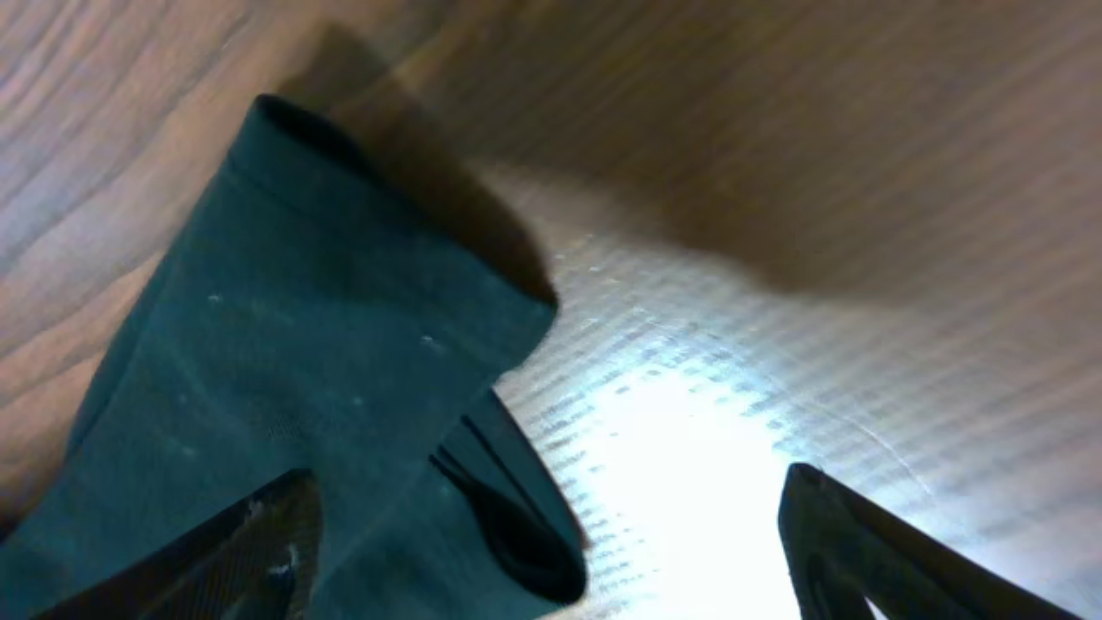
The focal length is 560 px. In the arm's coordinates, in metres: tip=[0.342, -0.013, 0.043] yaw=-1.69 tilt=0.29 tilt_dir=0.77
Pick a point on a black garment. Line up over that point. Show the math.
Black garment: pixel (322, 334)
Spot straight below the gripper: (595, 388)
Error right in the image ≈ -0.070 m
Error up in the image ≈ 0.014 m
Image right, in the arm's axes = (cos(yaw), sin(yaw)) = (cos(-1.69), sin(-1.69)) = (-0.119, -0.993)
Image up, in the arm's axes = (-sin(yaw), cos(yaw)) = (0.993, -0.119)
Move = error right × image right + error up × image up = -0.070 × (-0.119, -0.993) + 0.014 × (0.993, -0.119) = (0.022, 0.068) m
Goal = tip + move = (0.342, -0.013) + (0.022, 0.068) = (0.364, 0.055) m
Distance to move = √(0.022² + 0.068²) = 0.071 m
Already lined up (within 0.02 m)? 0.071 ≥ 0.02, so no
